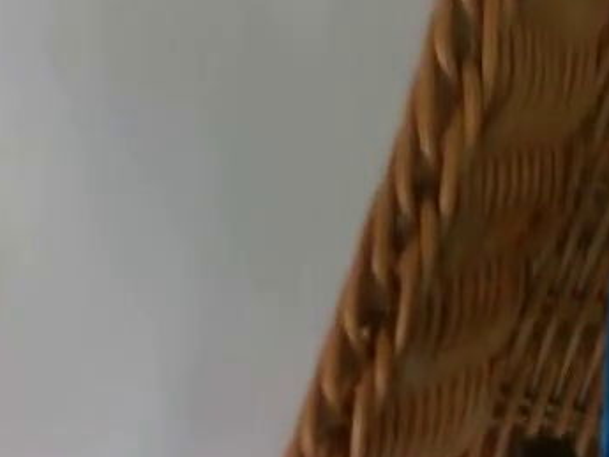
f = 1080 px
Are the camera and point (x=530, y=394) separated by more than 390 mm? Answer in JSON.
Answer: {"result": false}
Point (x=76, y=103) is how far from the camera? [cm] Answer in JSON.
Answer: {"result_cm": 27.0}
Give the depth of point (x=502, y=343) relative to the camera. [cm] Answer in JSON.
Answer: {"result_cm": 23.5}
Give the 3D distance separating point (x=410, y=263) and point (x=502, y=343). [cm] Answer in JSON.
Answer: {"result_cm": 5.2}
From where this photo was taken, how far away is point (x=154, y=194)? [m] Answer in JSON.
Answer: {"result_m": 0.265}
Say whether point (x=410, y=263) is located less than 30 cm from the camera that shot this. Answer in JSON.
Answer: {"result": true}
